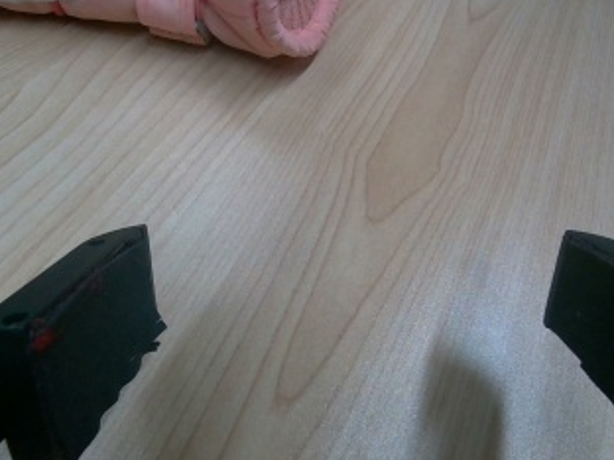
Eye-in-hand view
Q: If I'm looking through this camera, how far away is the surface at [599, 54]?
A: It's about 19.0 centimetres away.
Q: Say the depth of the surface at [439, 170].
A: Estimated at 14.4 centimetres.
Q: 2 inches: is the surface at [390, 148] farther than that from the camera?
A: yes
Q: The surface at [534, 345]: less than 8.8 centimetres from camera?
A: no
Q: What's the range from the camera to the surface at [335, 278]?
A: It's about 11.9 centimetres away.
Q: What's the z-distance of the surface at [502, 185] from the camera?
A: It's about 14.2 centimetres away.
